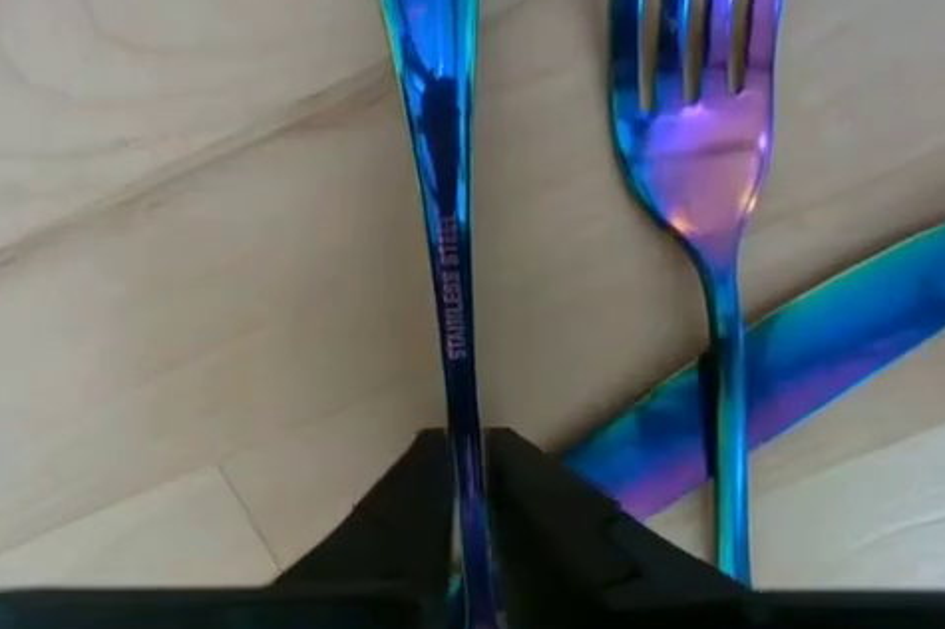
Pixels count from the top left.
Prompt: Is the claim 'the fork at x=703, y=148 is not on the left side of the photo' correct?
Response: Yes.

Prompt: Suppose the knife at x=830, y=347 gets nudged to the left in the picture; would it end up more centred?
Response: Yes.

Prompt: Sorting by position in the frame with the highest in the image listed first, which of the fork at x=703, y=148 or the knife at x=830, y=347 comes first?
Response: The fork.

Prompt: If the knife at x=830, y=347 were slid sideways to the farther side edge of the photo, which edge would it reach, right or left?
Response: Left.

